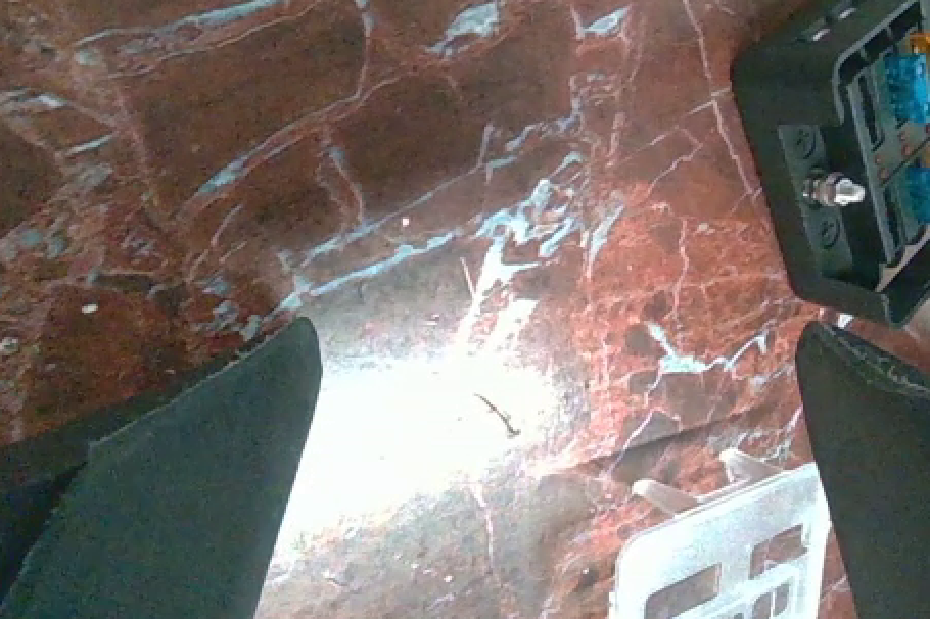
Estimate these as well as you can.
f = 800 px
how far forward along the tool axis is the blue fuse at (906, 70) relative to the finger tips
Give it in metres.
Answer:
Looks like 0.084 m.
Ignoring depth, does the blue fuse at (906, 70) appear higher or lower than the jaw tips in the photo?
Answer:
The blue fuse at (906, 70) is higher in the photo.
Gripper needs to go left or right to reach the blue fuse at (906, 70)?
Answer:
I'd say right.
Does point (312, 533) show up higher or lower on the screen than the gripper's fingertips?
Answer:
Point (312, 533) is lower in the frame.
